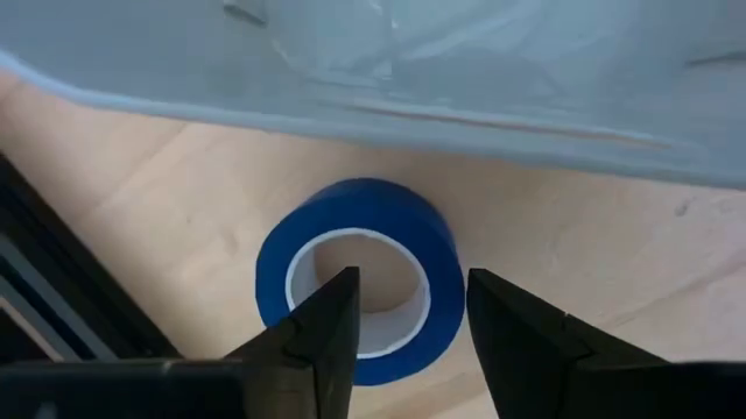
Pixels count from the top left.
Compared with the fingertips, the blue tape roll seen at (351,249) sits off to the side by 0.02 m left.
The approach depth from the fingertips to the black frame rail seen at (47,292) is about 0.01 m.
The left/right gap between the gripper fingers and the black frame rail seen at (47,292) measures 0.12 m left.
